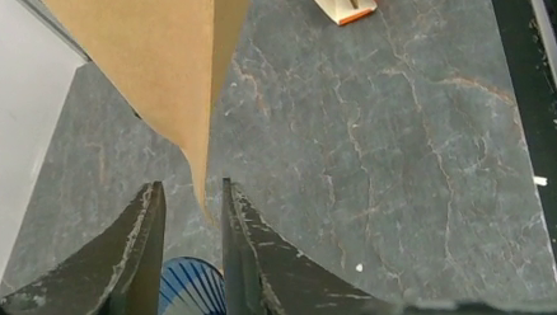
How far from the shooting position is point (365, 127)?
592 millimetres

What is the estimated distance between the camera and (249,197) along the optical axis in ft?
2.035

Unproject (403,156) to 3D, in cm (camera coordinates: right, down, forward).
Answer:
(11.8, -0.2, 55.2)

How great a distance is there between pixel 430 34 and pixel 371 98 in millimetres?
94

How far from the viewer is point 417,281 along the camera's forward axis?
484mm

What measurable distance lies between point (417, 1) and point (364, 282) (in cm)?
33.4

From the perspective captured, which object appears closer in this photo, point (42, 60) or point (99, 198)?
point (99, 198)

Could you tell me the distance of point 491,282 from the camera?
17.95 inches

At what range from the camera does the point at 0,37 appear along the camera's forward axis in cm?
86.3

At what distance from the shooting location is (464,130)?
1.754ft

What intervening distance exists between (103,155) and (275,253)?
0.756 meters

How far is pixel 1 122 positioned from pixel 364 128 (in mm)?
588

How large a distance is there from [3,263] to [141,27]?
0.790 metres

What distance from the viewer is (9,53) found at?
87.4cm

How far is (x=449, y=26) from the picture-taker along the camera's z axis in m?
0.607

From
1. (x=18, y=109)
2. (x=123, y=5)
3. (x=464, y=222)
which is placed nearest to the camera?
(x=123, y=5)

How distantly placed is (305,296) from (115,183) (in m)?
0.720

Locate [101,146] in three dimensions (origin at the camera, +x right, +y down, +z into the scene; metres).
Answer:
(-0.275, -0.017, 0.824)

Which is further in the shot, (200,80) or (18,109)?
(18,109)

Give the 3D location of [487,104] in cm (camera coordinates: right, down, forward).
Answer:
(19.0, -5.0, 53.7)

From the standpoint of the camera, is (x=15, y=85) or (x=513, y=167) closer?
(x=513, y=167)

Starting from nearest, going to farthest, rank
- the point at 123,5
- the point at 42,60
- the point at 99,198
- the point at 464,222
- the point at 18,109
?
the point at 123,5
the point at 464,222
the point at 99,198
the point at 18,109
the point at 42,60

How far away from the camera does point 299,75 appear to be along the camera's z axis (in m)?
0.682
